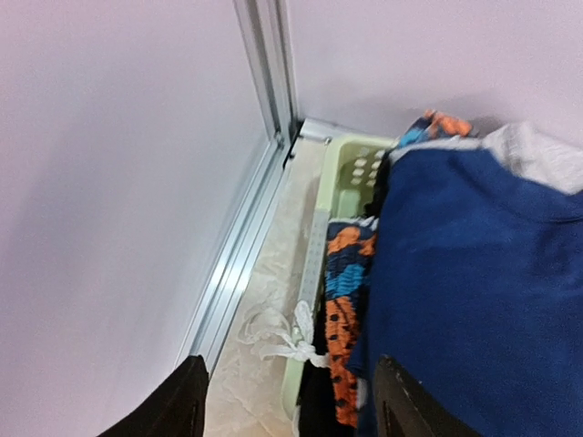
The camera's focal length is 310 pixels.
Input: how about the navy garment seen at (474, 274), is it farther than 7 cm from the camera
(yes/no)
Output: yes
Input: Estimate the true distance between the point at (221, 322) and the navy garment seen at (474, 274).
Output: 21.8 cm
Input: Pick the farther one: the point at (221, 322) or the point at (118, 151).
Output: the point at (221, 322)
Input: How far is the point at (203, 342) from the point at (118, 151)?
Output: 19.6 cm
